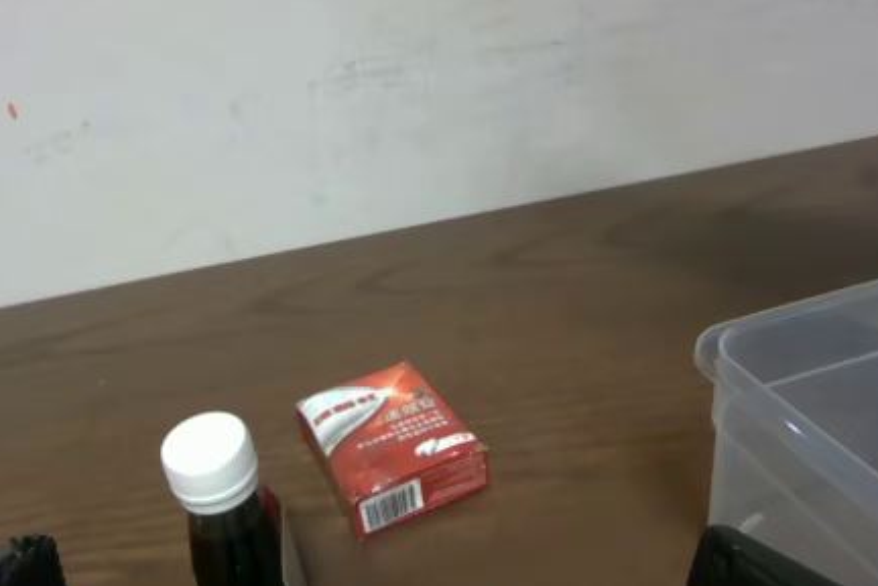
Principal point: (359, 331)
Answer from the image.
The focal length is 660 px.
Please provide the x, y, z coordinates, in cm, of the bottle in a frame centered at the closed fingertips of the gripper and aligned with the camera (x forward, y right, z up). 13.6, -3.8, -5.1
